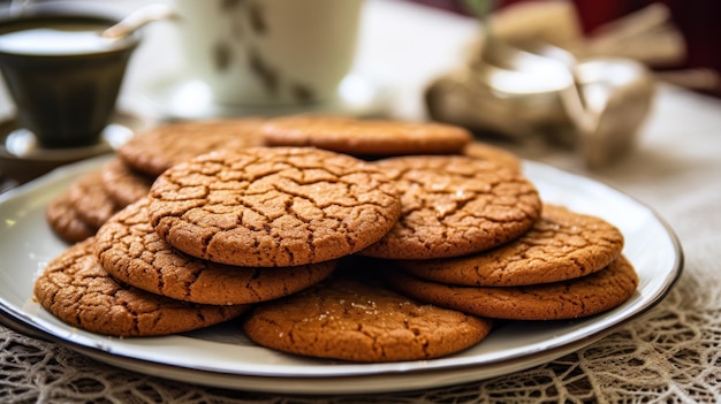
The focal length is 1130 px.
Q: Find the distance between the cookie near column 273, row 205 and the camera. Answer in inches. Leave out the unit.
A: 13.5
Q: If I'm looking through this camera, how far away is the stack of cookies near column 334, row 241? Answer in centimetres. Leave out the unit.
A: 32.6
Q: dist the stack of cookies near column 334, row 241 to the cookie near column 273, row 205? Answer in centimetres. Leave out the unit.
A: 2.8
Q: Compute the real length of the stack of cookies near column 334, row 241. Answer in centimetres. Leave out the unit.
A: 17.0
